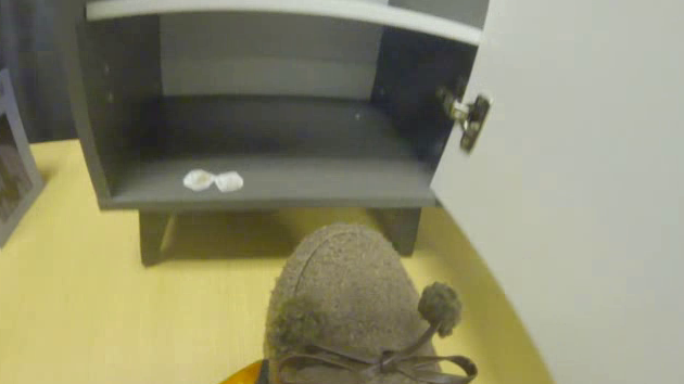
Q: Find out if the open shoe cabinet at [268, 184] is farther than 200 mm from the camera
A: Yes
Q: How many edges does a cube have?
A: A cube has twelve edges.
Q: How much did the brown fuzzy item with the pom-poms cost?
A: I can't tell its price from a photo.
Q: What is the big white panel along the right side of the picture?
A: an open cabinet door
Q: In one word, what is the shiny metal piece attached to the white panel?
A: Hinge
